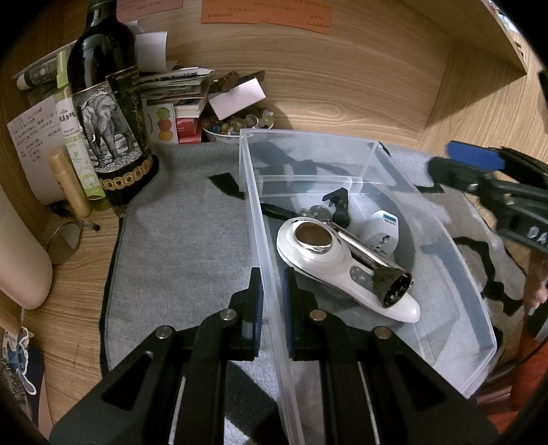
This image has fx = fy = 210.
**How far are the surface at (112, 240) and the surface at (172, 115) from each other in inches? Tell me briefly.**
About 6.3 in, straight-line.

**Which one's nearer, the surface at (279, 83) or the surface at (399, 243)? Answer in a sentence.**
The surface at (399, 243) is nearer the lens.

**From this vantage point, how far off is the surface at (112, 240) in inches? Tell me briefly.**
About 7.2 in from the camera.

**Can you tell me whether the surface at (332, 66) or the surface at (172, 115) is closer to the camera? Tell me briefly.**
Looks like the surface at (172, 115).

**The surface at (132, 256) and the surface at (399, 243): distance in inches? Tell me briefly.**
Around 10.6 in, point to point.

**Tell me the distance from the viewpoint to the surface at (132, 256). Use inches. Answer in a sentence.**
I'd estimate 6.5 in.

